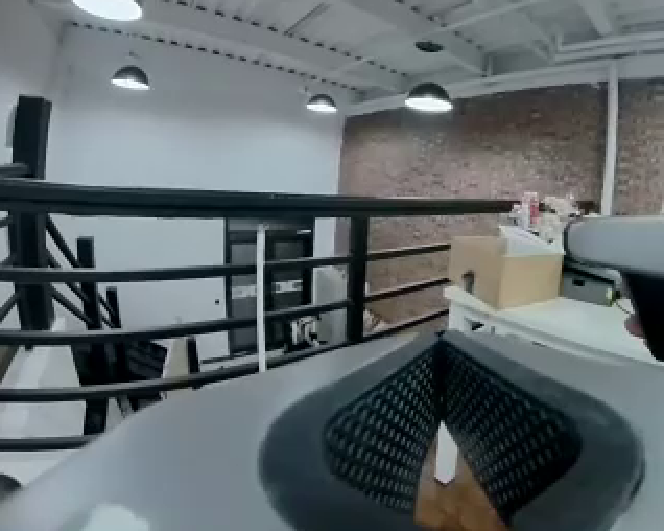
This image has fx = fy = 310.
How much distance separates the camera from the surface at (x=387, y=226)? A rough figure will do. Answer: 592 cm
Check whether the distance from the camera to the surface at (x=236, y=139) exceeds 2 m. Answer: yes
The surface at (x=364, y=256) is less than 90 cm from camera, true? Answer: no
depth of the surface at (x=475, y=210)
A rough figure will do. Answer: 155 cm
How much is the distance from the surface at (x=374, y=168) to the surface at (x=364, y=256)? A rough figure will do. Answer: 520 cm
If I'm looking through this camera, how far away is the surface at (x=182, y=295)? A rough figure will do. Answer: 619 cm
